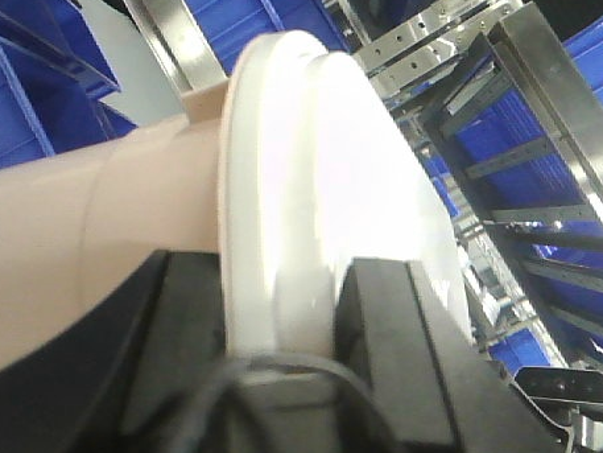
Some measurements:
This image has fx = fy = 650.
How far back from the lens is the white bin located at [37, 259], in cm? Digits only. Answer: 14.3
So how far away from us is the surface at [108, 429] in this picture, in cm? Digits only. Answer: 7.3
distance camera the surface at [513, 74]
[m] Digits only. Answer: 1.099
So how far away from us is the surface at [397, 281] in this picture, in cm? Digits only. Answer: 10.7
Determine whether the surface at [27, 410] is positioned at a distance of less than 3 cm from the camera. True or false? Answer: false
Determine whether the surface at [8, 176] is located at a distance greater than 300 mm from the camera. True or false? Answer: false
